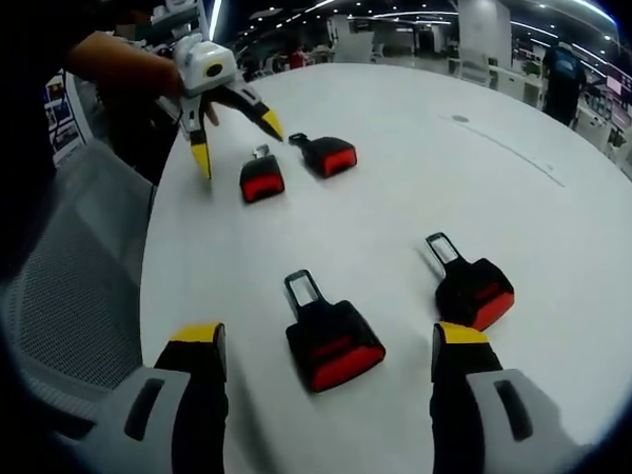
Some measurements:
Of point (x=271, y=401) and point (x=461, y=67), the camera is closer to point (x=271, y=401).
Along the viewing axis, point (x=252, y=311) lies beyond point (x=395, y=333) by 0.03 metres.
Between point (x=490, y=327) and point (x=206, y=330), the more distant from the lens is point (x=490, y=327).
The camera sees point (x=343, y=396) at a depth of 0.12 metres.
The vector from point (x=343, y=396) to point (x=206, y=330) has a length of 0.09 metres.
